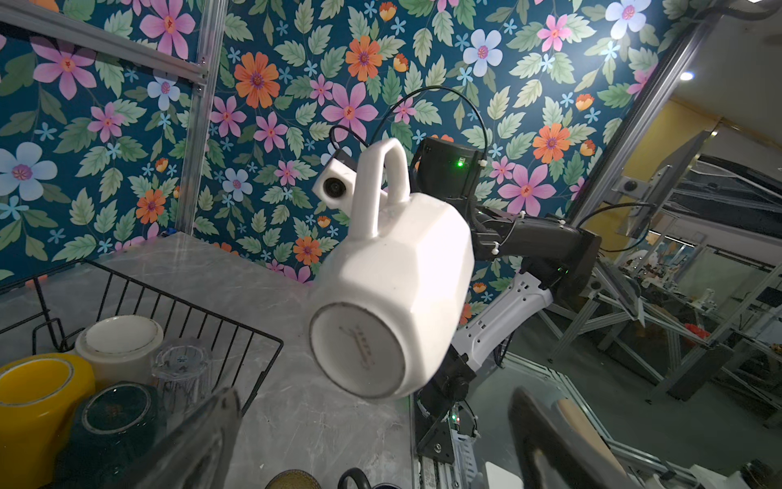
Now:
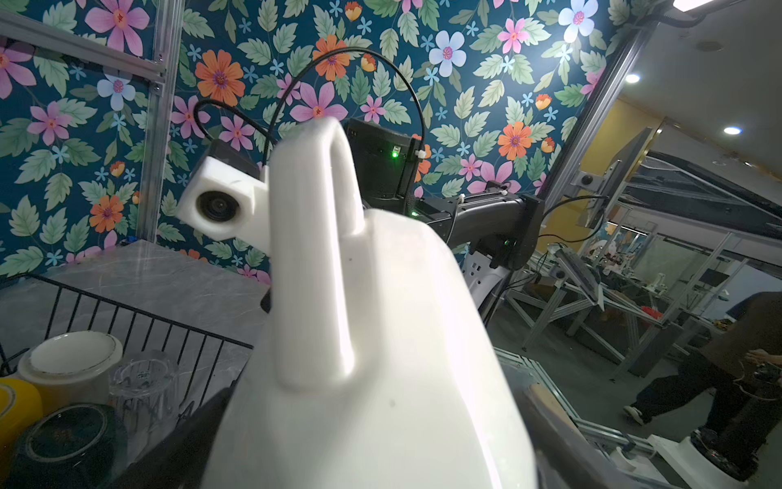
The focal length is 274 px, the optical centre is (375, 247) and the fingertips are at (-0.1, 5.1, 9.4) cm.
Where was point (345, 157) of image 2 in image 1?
[403, 163]
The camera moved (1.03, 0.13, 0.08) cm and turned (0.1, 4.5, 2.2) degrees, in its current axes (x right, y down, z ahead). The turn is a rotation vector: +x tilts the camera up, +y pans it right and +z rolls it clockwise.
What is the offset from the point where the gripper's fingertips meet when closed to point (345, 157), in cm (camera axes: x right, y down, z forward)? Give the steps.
Same point in image 1: (403, 163)
Lens distortion: small
Corrected for the turn = (403, 163) rotated by (-0.1, -4.5, -2.2) degrees = (378, 163)
Shift in x = 378 − 345 = 33 px
Pixels from centre = 378 − 375 = 3 px
Depth = (focal length × move right − pixels from centre × move ahead) / shift = (274 × 1.03 − 3 × 0.08) / 33 = (282.22 − 0.24) / 33 = 281.98 / 33 = 8.5 cm
Right of the camera ≈ -0.9 cm
Down from the camera ≈ -2.6 cm
Offset = (right, down, depth) − fingertips = (-0.9, -2.6, 8.5) − (-0.1, 5.1, 9.4) = (-0.8, -7.7, -0.9) cm
Between the fingers? no
